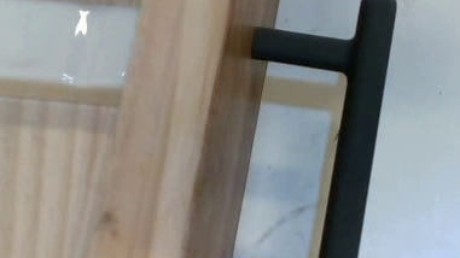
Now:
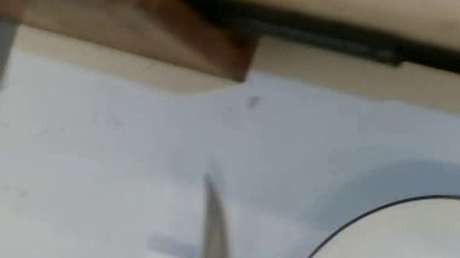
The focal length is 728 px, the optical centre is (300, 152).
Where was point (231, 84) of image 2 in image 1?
out of view
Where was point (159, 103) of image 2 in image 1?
out of view
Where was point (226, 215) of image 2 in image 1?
out of view
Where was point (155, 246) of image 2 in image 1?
out of view
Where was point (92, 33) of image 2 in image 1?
out of view
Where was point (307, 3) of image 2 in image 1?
out of view
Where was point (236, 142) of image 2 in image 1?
out of view
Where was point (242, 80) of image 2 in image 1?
out of view
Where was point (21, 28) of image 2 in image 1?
out of view
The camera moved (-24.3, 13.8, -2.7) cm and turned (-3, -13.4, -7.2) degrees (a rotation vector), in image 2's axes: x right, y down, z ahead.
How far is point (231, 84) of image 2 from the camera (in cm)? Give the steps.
In image 1: out of view, so can't triangulate
Depth ≈ 45.9 cm
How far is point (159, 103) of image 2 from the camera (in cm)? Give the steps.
In image 1: out of view, so can't triangulate
Depth ≈ 47.1 cm
